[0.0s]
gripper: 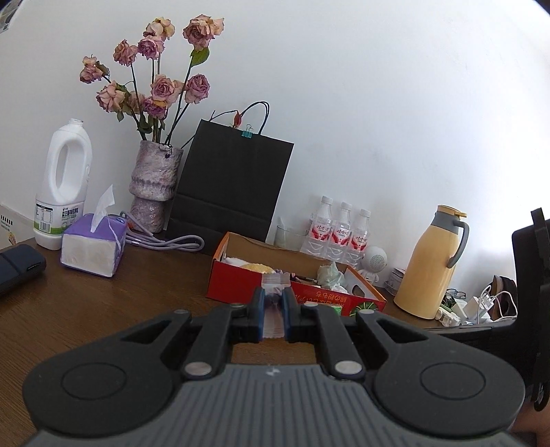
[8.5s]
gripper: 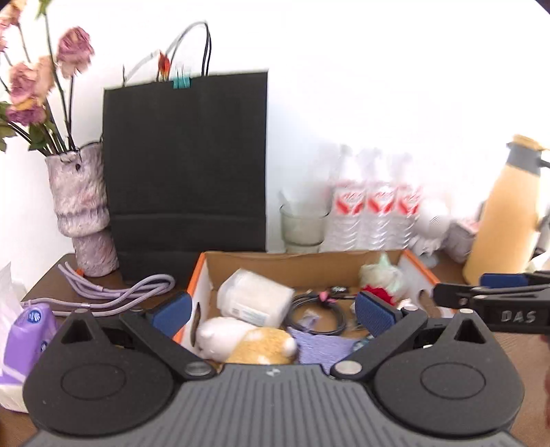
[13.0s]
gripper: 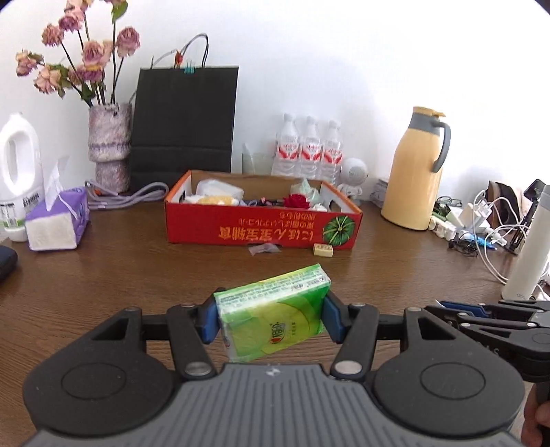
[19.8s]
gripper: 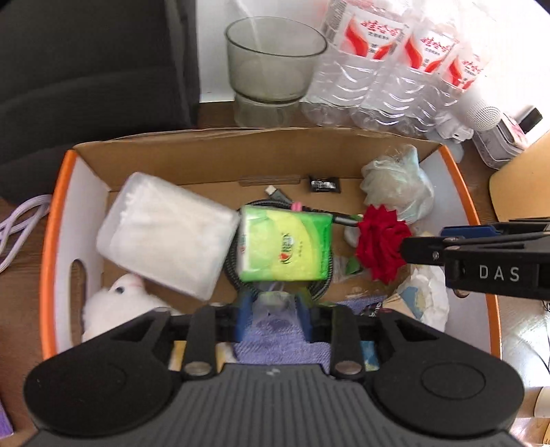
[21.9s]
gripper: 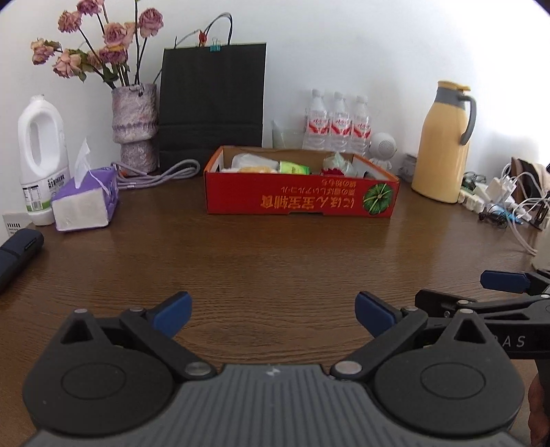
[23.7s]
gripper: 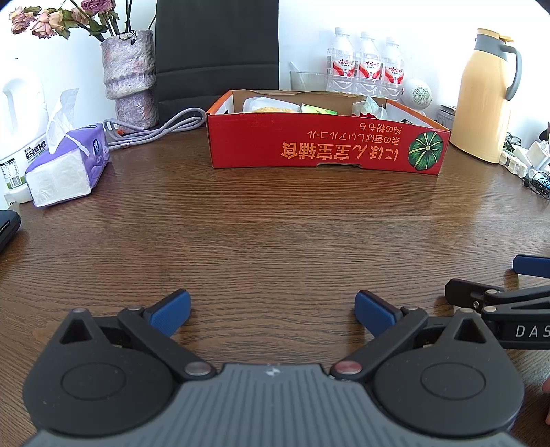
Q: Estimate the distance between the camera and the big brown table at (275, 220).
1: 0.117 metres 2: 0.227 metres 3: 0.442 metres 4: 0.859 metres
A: 2
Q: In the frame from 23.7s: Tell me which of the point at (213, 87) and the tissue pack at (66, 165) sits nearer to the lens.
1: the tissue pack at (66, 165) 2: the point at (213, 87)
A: 1
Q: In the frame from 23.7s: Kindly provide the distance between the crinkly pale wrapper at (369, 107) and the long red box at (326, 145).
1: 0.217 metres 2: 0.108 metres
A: 1
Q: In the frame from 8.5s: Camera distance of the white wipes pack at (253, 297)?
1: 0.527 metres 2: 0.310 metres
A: 2
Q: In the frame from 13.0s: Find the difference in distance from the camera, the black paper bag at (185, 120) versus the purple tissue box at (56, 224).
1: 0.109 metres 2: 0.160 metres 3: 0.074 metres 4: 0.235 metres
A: 4
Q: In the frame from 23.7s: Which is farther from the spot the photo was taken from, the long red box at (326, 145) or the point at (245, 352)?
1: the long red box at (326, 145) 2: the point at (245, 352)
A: 1
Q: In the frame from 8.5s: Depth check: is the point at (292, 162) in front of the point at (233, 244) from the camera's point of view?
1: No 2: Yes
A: 1
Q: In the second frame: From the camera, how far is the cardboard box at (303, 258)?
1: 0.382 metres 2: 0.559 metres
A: 1
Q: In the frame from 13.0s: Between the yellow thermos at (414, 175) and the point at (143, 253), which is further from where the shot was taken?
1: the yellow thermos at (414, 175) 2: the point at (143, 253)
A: 1
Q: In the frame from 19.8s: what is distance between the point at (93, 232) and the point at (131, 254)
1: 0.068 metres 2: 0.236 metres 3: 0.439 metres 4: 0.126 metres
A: 1
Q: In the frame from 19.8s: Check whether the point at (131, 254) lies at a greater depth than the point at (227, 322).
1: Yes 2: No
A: 1
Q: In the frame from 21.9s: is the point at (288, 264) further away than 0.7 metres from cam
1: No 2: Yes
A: 1
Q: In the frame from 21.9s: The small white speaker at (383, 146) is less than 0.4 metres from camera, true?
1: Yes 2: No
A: 2
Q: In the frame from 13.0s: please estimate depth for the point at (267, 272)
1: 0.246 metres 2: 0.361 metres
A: 2
